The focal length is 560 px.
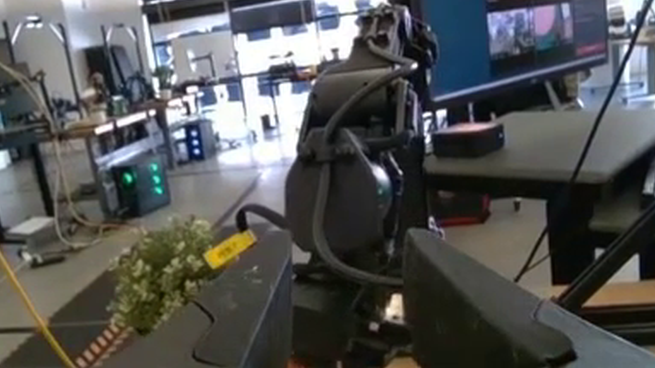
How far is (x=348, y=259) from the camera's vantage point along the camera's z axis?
0.372 meters

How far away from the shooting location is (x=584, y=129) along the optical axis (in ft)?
4.038

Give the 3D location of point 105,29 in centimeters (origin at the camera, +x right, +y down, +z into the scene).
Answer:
(-220.8, -152.7, 533.6)

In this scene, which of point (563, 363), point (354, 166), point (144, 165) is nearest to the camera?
point (563, 363)

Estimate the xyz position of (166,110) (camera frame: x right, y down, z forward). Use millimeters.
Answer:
(-1634, -747, 5530)

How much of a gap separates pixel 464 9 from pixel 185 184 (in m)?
4.549

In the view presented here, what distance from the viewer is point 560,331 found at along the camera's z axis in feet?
0.223

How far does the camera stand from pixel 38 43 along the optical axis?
5143 millimetres

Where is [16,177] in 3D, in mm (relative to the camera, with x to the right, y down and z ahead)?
(-2779, -60, 4785)

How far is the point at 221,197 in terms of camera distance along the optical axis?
15.475 ft

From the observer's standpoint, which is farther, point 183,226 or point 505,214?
point 505,214

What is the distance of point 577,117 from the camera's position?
1.364m

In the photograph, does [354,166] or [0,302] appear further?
[0,302]

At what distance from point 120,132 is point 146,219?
1.125 meters

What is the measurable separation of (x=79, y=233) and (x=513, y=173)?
4.213 metres

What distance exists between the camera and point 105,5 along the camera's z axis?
5539 mm

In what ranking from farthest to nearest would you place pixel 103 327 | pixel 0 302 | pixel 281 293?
pixel 0 302
pixel 103 327
pixel 281 293

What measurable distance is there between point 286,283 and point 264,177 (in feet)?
16.676

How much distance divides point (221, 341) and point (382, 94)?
36.5 centimetres

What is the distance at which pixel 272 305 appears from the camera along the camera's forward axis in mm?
79

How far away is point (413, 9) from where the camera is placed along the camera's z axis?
1.004m

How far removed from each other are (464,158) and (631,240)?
1.507 ft
